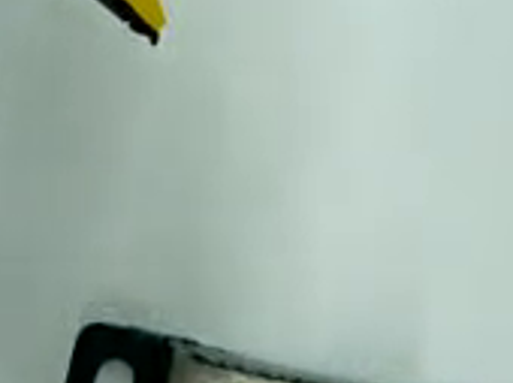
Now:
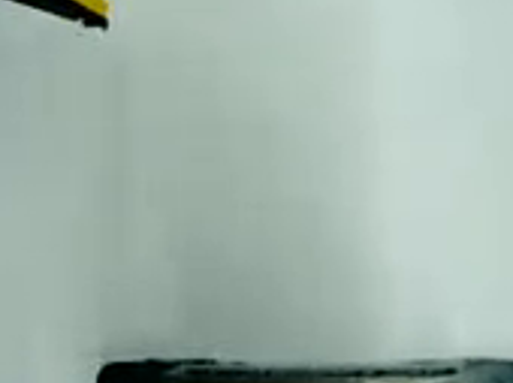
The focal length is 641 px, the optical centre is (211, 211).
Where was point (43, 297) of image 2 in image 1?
[29, 246]
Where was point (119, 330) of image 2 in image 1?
[107, 295]
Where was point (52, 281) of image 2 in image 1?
[42, 232]
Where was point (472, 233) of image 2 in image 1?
[460, 281]
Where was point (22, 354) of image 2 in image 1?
out of view
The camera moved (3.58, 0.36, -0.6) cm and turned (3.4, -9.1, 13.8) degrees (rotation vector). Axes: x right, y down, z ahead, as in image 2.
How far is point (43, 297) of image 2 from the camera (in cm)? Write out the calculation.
In image 1: (29, 246)
Lens distortion: too large to triangulate
Estimated depth ≈ 20.9 cm
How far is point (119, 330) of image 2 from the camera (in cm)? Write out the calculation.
In image 1: (107, 295)
Lens distortion: small
With the camera's turn undone = (107, 295) rotated by (-3.4, 9.1, -13.8) degrees = (236, 343)
Shift in x = 236 - 119 = 117 px
Pixels from centre = 236 - 211 = 25 px
Depth = (focal length × move right - pixels from centre × move ahead) / shift = (641 × 3.58 - 25 × (-0.6)) / 117 = (2294.78 - (-15)) / 117 = 2309.78 / 117 = 19.7 cm
